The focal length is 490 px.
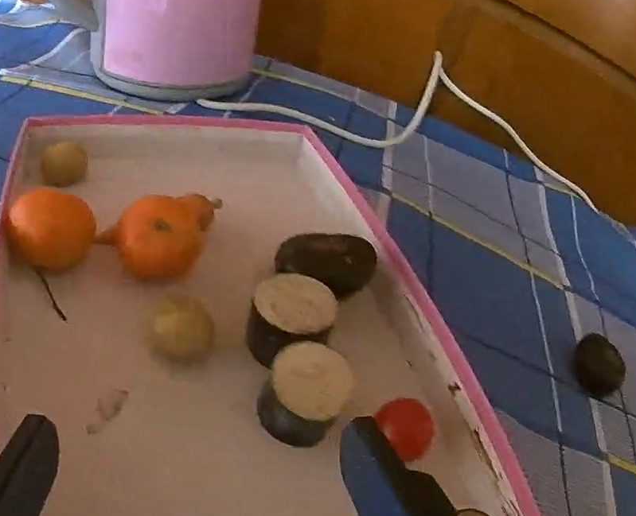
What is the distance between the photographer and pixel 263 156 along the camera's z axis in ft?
1.05

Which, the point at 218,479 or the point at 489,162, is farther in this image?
the point at 489,162

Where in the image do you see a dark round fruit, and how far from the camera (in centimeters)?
[600,363], 27.3 centimeters

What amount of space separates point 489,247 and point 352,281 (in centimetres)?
17.7

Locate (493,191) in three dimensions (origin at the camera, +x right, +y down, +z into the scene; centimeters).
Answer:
(16.7, -6.3, 43.7)

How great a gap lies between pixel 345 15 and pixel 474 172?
8.48 inches

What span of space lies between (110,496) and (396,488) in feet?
0.34

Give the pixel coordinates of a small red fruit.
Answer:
[407, 427]

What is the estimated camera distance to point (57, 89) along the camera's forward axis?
344 mm

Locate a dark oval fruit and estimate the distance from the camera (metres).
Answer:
[325, 254], 0.224 metres

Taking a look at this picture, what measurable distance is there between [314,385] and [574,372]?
0.686 ft

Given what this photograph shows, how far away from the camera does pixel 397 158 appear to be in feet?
1.34

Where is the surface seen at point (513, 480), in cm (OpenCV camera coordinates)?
(8.0, 8.2, 16.5)

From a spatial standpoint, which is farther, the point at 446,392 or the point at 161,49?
the point at 161,49

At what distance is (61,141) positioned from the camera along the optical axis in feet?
0.85

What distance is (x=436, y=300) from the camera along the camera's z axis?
28.3 centimetres

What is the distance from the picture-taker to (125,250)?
0.20 m

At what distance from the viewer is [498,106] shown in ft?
1.69

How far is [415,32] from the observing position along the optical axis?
1.603ft

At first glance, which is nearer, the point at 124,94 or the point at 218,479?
the point at 218,479
